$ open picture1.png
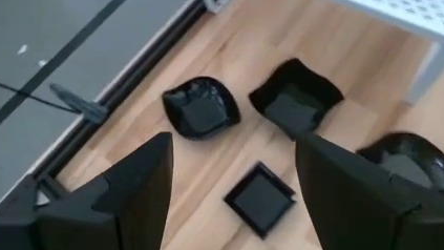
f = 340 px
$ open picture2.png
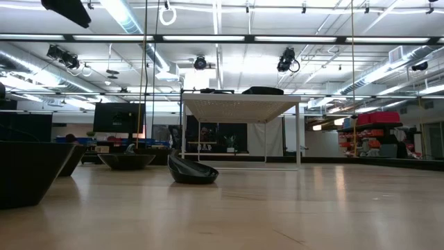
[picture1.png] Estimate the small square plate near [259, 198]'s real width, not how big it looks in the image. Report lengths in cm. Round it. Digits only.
6
